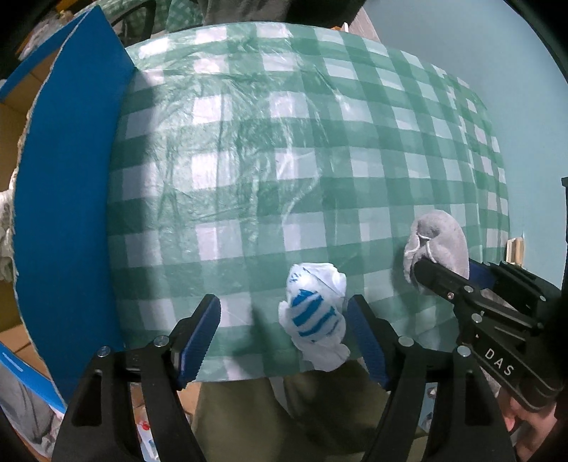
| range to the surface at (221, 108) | 0.167 m. |
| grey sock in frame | Yes. |
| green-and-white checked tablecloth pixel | (284, 142) |
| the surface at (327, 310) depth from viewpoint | 0.141 m. |
